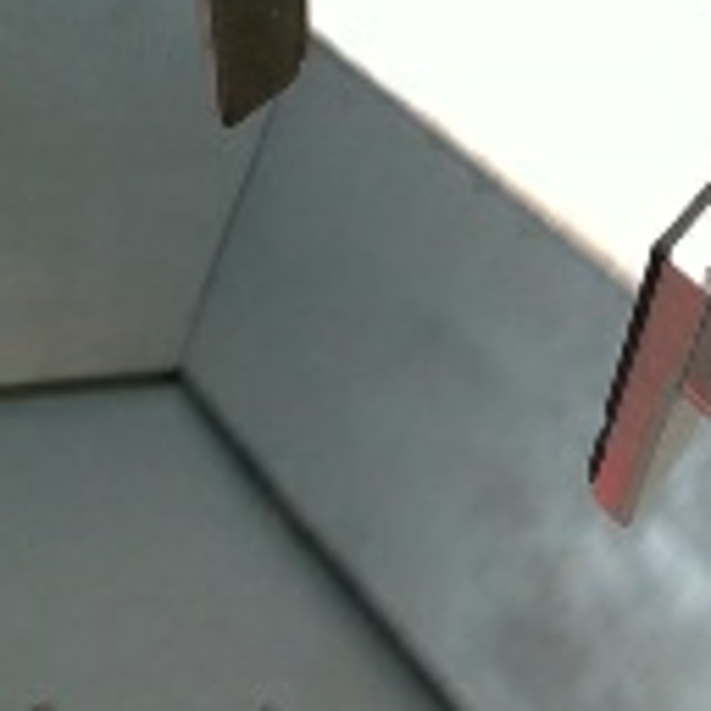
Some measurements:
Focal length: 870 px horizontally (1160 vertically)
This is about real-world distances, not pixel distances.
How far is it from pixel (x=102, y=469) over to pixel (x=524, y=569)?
Looks like 21.2 centimeters.
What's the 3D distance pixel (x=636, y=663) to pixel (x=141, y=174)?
That's roughly 33.3 centimeters.
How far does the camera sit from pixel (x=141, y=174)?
The depth is 50.9 centimeters.
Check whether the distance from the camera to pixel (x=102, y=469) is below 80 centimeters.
Yes.
